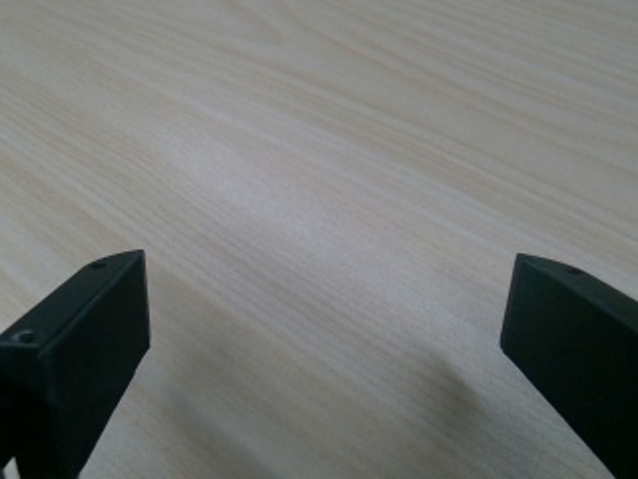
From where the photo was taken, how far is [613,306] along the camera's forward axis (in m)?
0.07

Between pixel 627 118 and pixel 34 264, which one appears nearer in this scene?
pixel 34 264

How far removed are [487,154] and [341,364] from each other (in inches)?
3.58

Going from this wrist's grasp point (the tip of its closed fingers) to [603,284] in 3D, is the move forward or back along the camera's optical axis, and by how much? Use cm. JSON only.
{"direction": "back", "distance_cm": 3.1}

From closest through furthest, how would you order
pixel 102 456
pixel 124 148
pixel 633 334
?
pixel 633 334, pixel 102 456, pixel 124 148

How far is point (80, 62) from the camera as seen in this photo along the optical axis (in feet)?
0.53

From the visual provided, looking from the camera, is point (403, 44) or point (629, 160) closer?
point (629, 160)

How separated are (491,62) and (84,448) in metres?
0.19

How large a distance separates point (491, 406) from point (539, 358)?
34 mm

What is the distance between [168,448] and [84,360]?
0.05 m

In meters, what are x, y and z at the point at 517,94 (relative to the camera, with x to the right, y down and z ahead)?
(0.076, -0.056, 0.173)

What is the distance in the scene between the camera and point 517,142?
160mm

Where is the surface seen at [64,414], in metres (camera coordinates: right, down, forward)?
(-0.037, 0.026, 0.060)

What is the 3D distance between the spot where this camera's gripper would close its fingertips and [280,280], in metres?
0.02

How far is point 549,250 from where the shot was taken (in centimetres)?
14.0

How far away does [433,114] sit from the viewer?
0.538 ft

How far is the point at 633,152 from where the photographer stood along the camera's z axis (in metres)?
0.16

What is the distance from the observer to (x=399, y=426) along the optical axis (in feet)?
0.37

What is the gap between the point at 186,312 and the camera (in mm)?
120

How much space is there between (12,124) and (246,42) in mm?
93

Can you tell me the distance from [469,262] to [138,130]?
11.9cm

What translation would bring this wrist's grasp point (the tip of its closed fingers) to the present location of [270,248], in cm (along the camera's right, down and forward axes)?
(-1.4, -0.4, 1.8)

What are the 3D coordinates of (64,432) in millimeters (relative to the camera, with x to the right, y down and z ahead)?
(-37, 28, 60)

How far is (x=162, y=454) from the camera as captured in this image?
0.10 m

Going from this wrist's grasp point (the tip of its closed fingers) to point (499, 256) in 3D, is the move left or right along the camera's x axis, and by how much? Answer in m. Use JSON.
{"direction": "right", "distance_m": 0.056}

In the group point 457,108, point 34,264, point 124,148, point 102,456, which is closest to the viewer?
point 102,456

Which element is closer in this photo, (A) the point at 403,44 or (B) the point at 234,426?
(B) the point at 234,426
